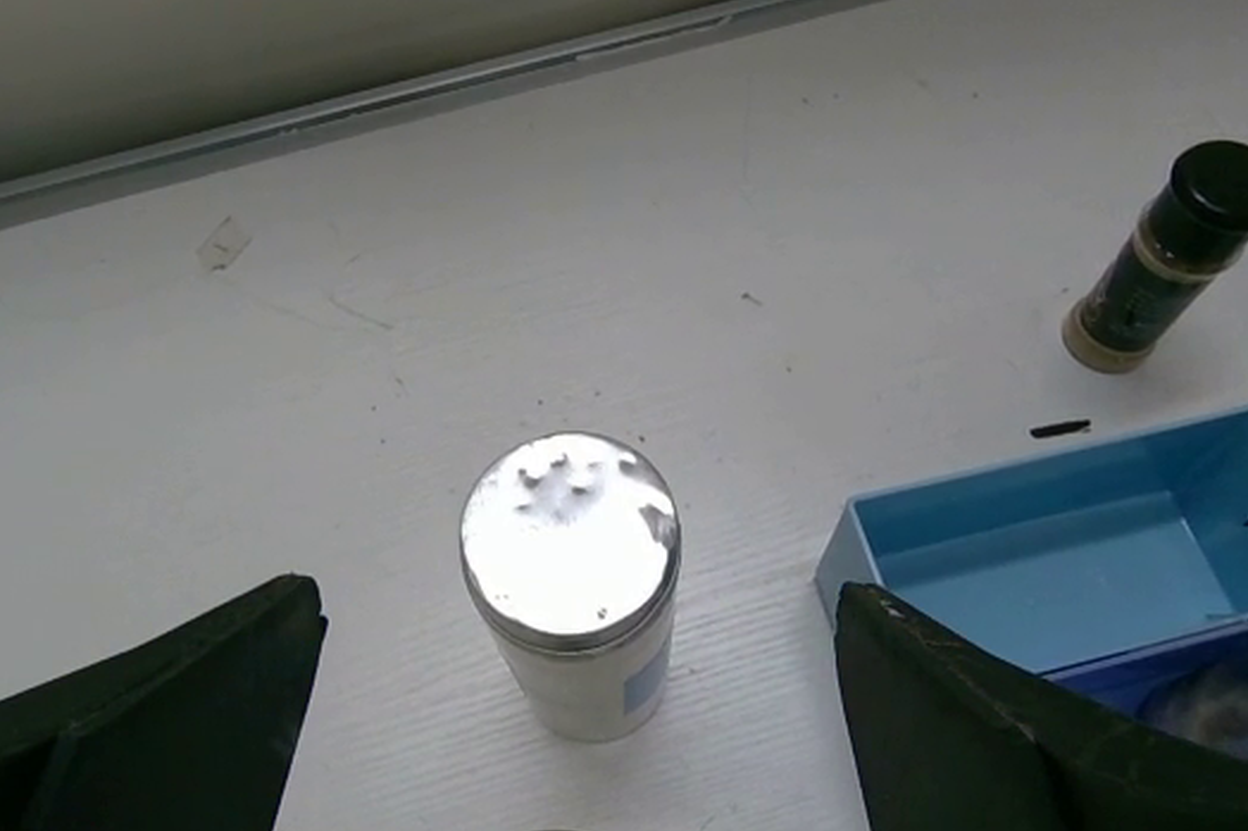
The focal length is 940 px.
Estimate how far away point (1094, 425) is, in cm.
41.8
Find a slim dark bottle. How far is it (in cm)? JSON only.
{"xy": [1230, 191], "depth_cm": 33.8}
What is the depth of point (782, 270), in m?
0.456
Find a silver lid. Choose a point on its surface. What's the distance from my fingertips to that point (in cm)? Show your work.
Where the fingertips would meet: pixel (572, 602), depth: about 14.9 cm
Silver lid: pixel (568, 525), depth: about 24.1 cm
Forward = object depth - fingertip depth = 24.1 - 14.9 = 9.2 cm
Right of the fingertips: about -0.4 cm
Down from the fingertips: about -1.0 cm
Total distance = sqrt(forward^2 + right^2 + down^2) = sqrt(9.2^2 + (-0.4)^2 + (-1.0)^2) = 9.3 cm
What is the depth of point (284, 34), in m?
0.501
